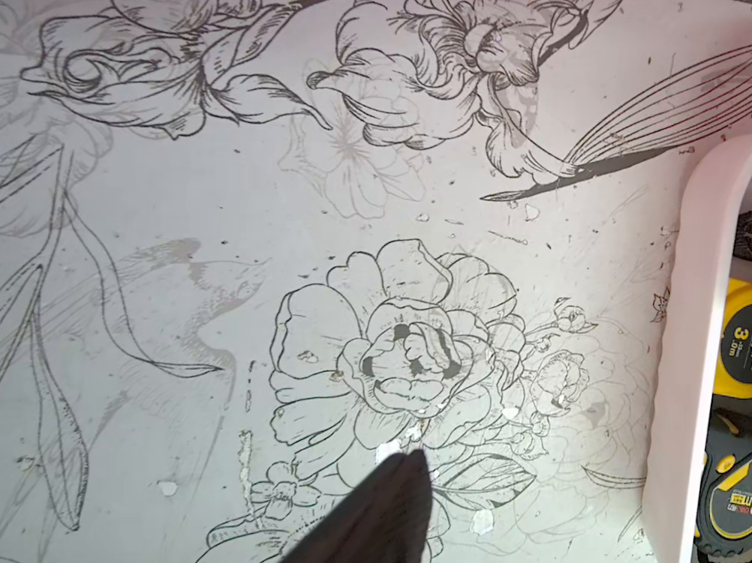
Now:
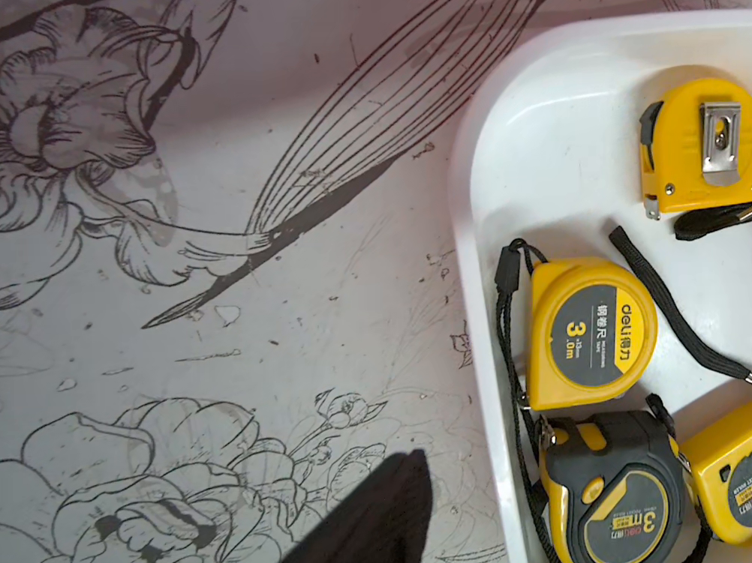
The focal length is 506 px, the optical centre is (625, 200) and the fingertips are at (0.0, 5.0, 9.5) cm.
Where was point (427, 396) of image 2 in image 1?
[623, 333]
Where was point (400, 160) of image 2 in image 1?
[670, 151]
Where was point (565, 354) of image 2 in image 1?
[729, 351]
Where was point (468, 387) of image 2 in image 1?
[651, 339]
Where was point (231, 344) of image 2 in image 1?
[524, 235]
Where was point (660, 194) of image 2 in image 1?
out of view
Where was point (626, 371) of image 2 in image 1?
out of view
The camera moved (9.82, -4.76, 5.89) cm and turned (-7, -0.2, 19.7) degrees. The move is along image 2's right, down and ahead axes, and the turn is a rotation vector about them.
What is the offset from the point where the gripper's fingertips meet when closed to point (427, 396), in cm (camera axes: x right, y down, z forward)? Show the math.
Same point in image 1: (623, 333)
Lens distortion: small
With the camera's turn undone = (623, 333) rotated by (7, 0.2, -19.7) degrees = (658, 263)
Disparity in x = 658 − 427 = 231 px
Pixels from centre = 658 − 625 = 33 px
Depth = (focal length × move right − pixels from centre × move ahead) / disparity = (506 × 9.82 − 33 × 5.89) / 231 = (4968.92 − 194.37) / 231 = 4774.55 / 231 = 20.7 cm
Right of the camera ≈ -8.1 cm
Down from the camera ≈ 7.5 cm
Offset = (right, down, depth) − fingertips = (-8.1, 7.5, 20.7) − (0.0, 5.0, 9.5) = (-8.1, 2.5, 11.2) cm
Between the fingers? no
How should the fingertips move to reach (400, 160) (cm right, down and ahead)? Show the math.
Same point in image 1: (670, 151)
Lens distortion: small
With the camera's turn undone = (670, 151) rotated by (7, 0.2, -19.7) degrees = (642, 76)
Disparity in x = 642 − 400 = 242 px
Pixels from centre = 642 − 625 = 17 px
Depth = (focal length × move right − pixels from centre × move ahead) / disparity = (506 × 9.82 − 17 × 5.89) / 242 = (4968.92 − 100.13) / 242 = 4868.79 / 242 = 20.1 cm
Right of the camera = (x − centre x) × depth / focal length = (400 − 625) × 20.1 / 506 = -8.9 cm
Down from the camera = (y − centre y) × depth / focal length = (160 − 200) × 20.1 / 506 = -1.6 cm
Offset = (right, down, depth) − fingertips = (-8.9, -1.6, 20.1) − (0.0, 5.0, 9.5) = (-8.9, -6.6, 10.6) cm
Between the fingers? no
